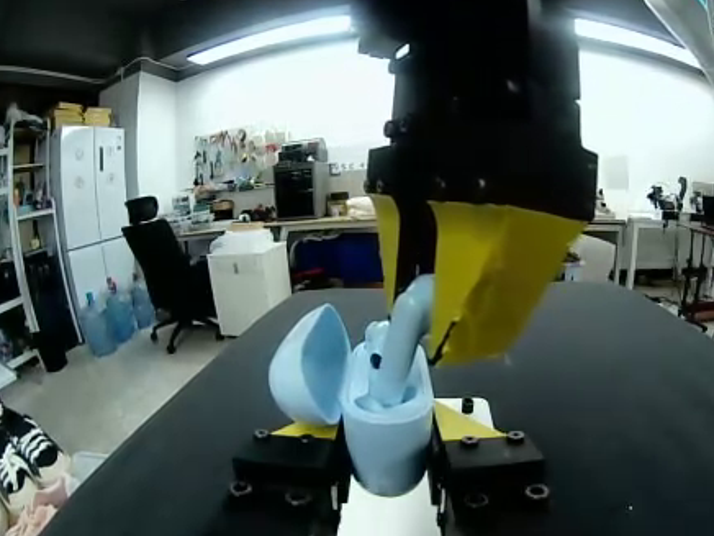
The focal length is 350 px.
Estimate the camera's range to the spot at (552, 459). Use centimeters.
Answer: 19.9 cm.
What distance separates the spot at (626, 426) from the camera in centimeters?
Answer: 20.5 cm.
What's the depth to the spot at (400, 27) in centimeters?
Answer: 8.1 cm.
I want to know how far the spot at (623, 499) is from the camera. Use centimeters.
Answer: 13.9 cm.
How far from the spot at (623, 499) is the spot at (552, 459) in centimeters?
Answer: 6.8 cm.
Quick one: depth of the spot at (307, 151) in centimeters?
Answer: 272.0 cm.
